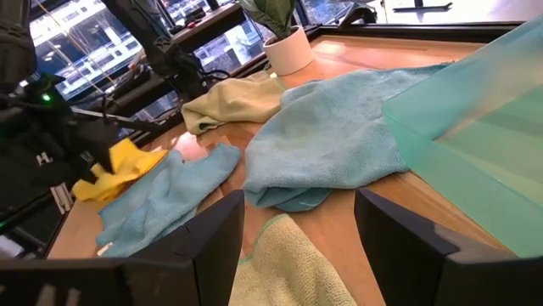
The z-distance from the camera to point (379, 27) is 55 cm.
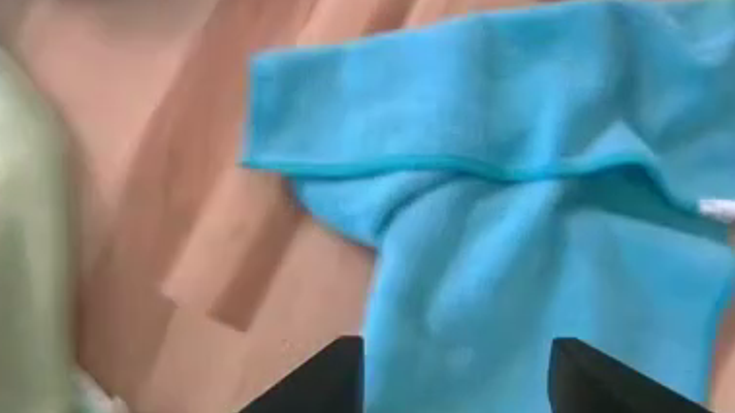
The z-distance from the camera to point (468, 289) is 27 cm.
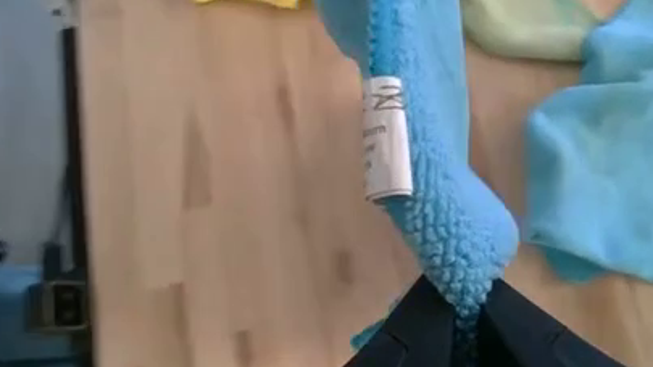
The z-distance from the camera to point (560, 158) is 43 cm.
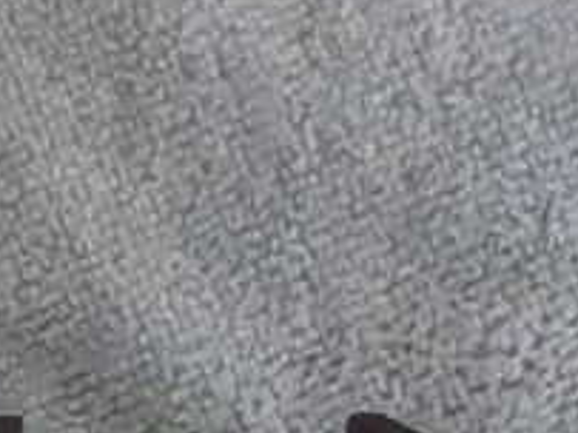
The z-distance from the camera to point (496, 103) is 13 cm.
